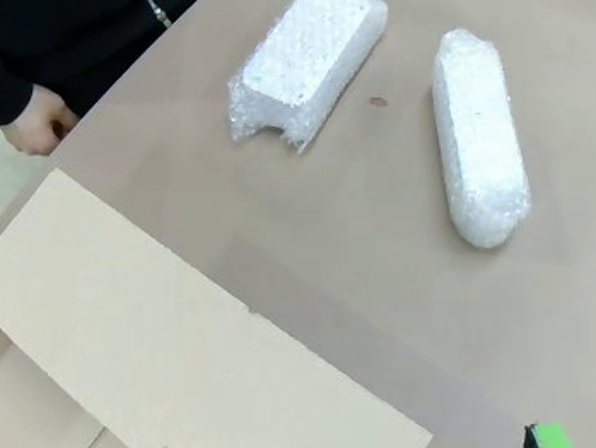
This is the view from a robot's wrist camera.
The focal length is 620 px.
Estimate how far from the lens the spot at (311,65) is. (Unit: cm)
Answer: 53.1 cm.
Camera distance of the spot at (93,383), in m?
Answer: 0.387 m.
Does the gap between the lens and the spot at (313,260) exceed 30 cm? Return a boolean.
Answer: True
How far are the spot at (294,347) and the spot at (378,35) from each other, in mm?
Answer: 340 mm.
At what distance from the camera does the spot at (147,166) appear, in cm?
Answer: 57.2 cm.
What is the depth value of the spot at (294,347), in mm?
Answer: 383 mm.
